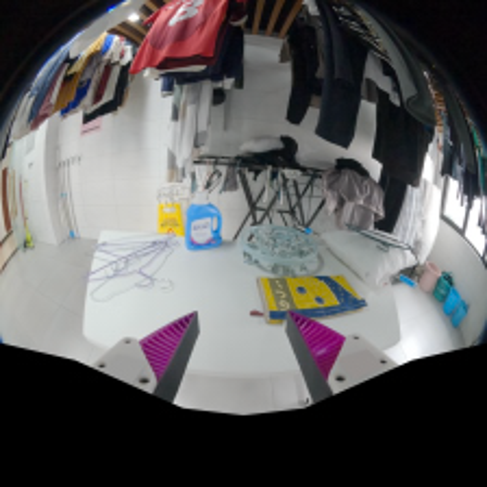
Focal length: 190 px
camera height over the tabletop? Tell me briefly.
It's 391 mm up.
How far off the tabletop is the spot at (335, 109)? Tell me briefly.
Its height is 576 mm.
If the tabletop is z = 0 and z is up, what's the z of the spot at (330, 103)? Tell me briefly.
Its height is 590 mm.
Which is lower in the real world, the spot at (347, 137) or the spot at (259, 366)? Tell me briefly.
The spot at (259, 366) is lower.
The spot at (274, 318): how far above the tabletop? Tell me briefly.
Its height is 17 mm.
